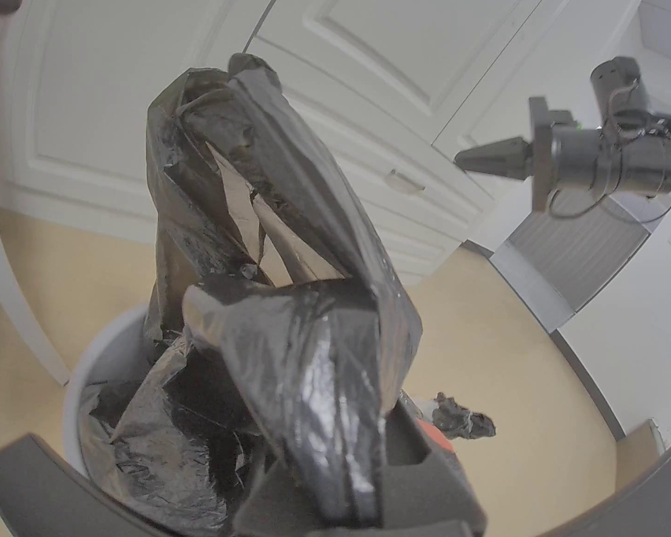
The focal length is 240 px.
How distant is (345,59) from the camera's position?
0.975ft

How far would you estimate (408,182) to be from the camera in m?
0.514

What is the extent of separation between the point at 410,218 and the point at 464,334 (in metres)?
0.577

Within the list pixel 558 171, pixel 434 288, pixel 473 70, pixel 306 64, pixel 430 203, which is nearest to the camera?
pixel 558 171

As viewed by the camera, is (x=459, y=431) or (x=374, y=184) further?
(x=374, y=184)

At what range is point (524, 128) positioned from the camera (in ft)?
1.541

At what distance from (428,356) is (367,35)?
30.88 inches

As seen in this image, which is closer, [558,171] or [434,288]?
[558,171]

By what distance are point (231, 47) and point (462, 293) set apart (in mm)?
1317

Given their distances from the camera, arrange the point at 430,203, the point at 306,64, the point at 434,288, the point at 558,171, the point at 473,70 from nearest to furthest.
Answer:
the point at 558,171 → the point at 306,64 → the point at 473,70 → the point at 430,203 → the point at 434,288

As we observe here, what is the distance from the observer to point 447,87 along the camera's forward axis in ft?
1.190

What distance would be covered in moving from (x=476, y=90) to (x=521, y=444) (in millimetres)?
1036

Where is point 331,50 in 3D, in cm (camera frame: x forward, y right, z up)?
(28.2, -1.4, 33.1)

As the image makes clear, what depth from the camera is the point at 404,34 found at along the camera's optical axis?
276mm

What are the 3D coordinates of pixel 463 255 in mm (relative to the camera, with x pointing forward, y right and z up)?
(1764, 1021, 98)

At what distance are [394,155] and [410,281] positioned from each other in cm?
54.1

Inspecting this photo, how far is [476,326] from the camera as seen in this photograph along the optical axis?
0.976 metres

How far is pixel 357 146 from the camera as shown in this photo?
1.382 ft

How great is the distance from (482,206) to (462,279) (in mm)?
769

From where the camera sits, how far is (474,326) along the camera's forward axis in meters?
0.967

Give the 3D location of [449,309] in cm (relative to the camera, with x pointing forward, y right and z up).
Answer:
(96.0, 48.4, -18.2)

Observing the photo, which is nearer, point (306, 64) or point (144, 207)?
point (306, 64)

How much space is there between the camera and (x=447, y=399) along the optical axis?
0.394 m
